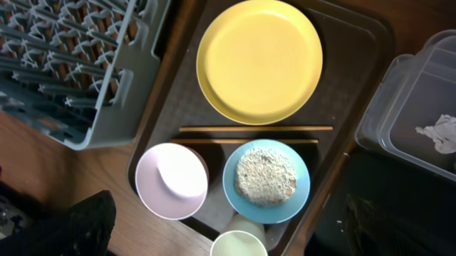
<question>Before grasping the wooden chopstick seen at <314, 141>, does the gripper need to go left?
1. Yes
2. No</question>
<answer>2</answer>
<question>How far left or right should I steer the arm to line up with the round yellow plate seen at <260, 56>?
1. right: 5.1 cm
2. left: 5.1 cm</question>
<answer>1</answer>
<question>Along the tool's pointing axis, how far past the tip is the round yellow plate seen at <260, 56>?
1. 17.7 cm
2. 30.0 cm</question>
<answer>2</answer>
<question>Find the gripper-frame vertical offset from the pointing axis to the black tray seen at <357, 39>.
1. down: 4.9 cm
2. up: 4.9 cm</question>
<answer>2</answer>
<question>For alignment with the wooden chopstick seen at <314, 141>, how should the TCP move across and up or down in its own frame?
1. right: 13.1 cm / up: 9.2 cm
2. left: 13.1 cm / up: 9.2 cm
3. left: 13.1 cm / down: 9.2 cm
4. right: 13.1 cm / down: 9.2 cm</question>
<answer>4</answer>
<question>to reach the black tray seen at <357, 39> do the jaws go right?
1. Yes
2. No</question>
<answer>1</answer>
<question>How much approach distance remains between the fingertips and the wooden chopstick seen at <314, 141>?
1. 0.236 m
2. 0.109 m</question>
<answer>1</answer>
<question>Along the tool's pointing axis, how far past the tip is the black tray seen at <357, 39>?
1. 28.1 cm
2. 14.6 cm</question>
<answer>1</answer>
